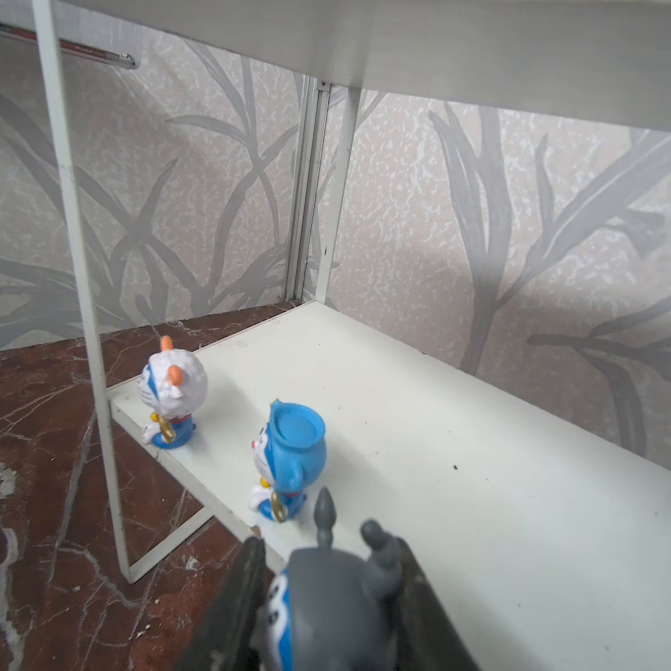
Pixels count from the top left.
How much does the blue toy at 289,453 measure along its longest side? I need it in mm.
About 48 millimeters.
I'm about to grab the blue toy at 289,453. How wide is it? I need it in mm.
About 27 millimeters.
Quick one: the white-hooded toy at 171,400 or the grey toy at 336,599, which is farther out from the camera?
The white-hooded toy.
